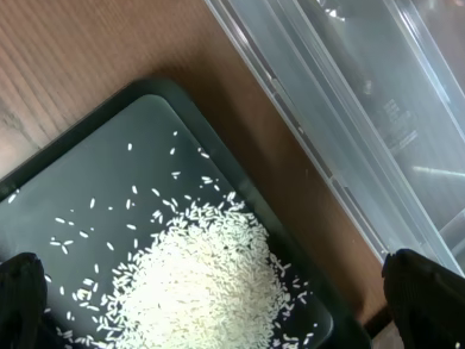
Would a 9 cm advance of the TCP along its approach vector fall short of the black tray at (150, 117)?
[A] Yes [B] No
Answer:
[A] Yes
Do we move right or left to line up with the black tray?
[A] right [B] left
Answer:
[B] left
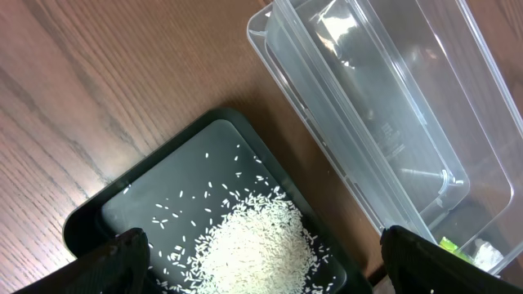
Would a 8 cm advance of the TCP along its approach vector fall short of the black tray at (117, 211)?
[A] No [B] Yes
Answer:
[B] Yes
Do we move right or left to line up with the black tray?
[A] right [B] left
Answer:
[B] left
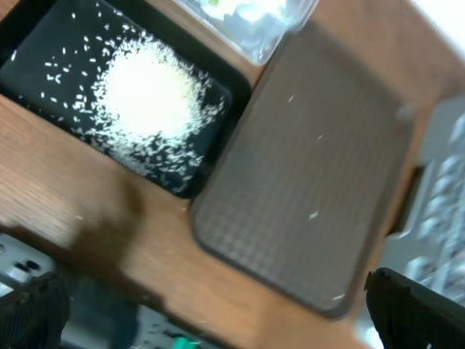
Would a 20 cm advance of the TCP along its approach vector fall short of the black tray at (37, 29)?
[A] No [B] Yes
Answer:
[B] Yes
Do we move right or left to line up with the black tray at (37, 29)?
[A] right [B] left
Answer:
[B] left
